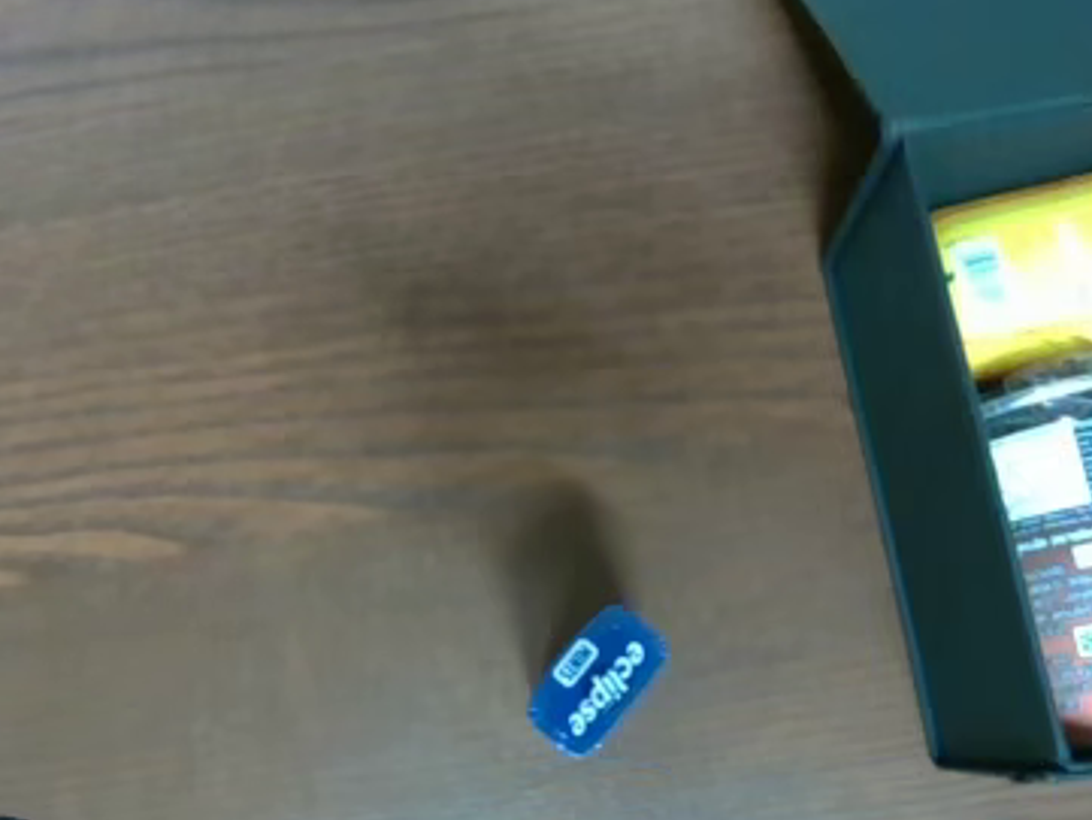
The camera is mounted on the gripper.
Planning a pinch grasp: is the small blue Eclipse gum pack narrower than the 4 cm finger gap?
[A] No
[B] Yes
[B] Yes

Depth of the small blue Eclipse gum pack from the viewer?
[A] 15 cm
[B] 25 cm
[B] 25 cm

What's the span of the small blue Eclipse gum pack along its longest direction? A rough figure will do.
4 cm

